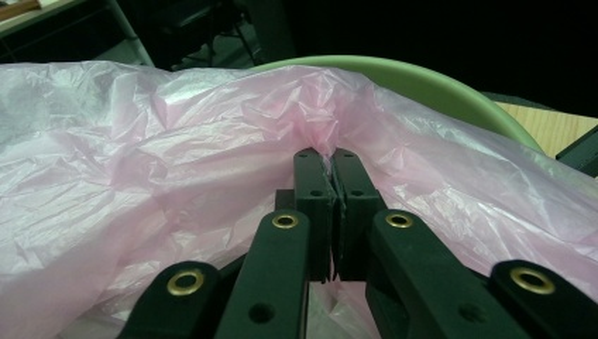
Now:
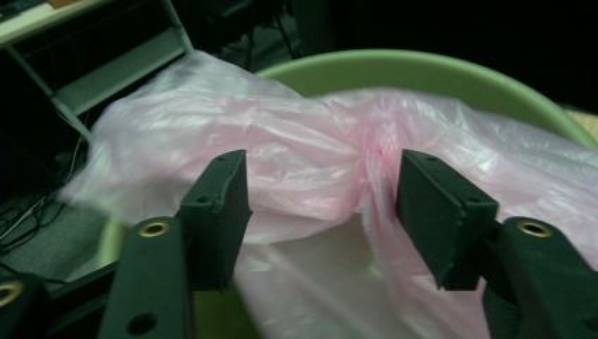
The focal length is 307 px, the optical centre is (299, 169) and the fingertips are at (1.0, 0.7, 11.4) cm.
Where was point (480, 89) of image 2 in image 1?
[426, 89]
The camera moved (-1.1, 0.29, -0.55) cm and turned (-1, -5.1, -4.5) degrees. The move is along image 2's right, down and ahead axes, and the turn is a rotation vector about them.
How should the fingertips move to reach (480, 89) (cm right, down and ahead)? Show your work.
In image 1: (426, 89)
Lens distortion: small
Corrected for the turn = (426, 89) rotated by (1, 5.1, 4.5) degrees = (466, 91)
Shift in x = 466 - 480 = -14 px
Pixels from centre = 466 - 299 = 167 px
Depth = (focal length * move right - pixels from centre * move ahead) / shift = (307 * (-1.1) - 167 * (-0.55)) / (-14) = (-337.7 - (-91.85)) / (-14) = -245.85 / (-14) = 17.6 cm
Right of the camera = (x - centre x) * depth / focal length = (480 - 299) * 17.6 / 307 = 10.4 cm
Down from the camera = (y - centre y) * depth / focal length = (89 - 169) * 17.6 / 307 = -4.6 cm
From the fingertips = (right, down, depth) - fingertips = (10.4, -4.6, 17.6) - (1.0, 0.7, 11.4) = (9.4, -5.3, 6.2) cm
Between the fingers? no
